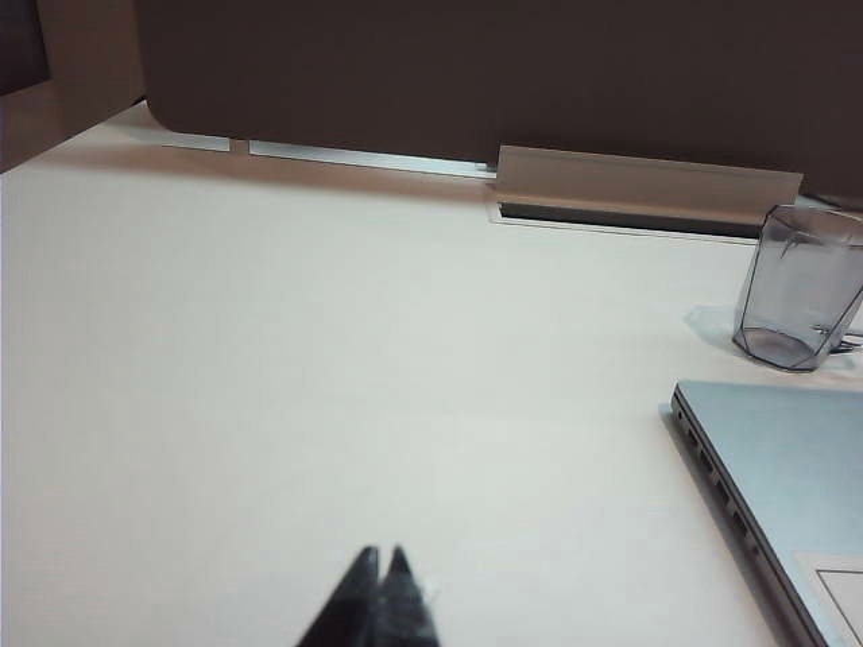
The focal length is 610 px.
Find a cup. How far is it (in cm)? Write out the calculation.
Pixel: (801, 295)
Edge pixels: (792, 369), (810, 208)
Size in pixels = sqrt((810 - 792)^2 + (369 - 208)^2) = 162 px
Actual size: about 11.8 cm
Distance = focal length * actual size / size in pixels = 610 * 11.8 / 162 = 44.4 cm
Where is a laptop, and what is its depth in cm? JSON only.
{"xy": [777, 452], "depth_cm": 33.5}
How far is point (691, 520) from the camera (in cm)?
31.3
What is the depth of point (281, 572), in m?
0.26
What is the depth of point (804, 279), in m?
0.42
